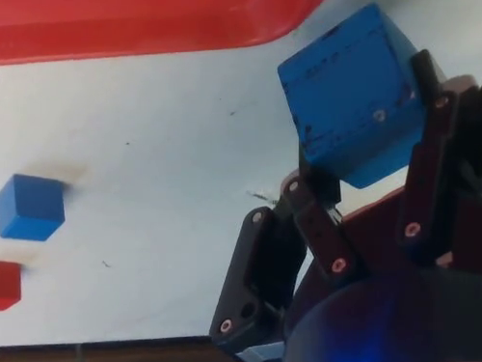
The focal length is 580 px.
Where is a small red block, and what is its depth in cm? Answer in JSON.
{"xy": [1, 276], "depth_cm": 44.2}
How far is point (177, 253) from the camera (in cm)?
51.0
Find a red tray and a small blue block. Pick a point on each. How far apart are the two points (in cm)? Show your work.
Red tray: at (59, 1), depth ~ 23.8 cm
Small blue block: at (31, 204), depth ~ 34.2 cm
Offset in the image plane ~ 10.2 cm
Depth offset = 34.2 - 23.8 = 10.4 cm
Total distance = sqrt(offset in the image plane**2 + depth offset**2) = sqrt(10.2**2 + 10.4**2) = 14.6 cm
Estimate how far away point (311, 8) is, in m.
0.242
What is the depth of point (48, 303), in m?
0.548
